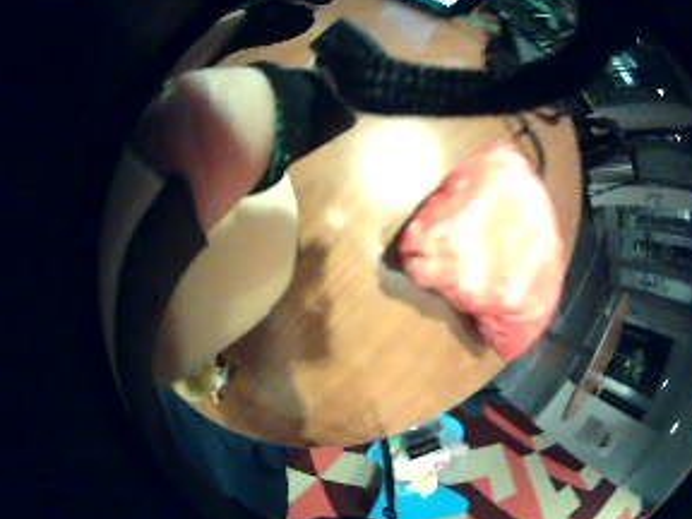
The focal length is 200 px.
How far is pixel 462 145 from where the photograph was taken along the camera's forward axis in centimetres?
11.3

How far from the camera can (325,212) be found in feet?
0.397

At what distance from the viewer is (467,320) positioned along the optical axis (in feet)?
0.428

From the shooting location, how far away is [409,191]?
11.8cm

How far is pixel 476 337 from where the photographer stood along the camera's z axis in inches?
5.17

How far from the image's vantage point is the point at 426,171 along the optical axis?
0.116 meters
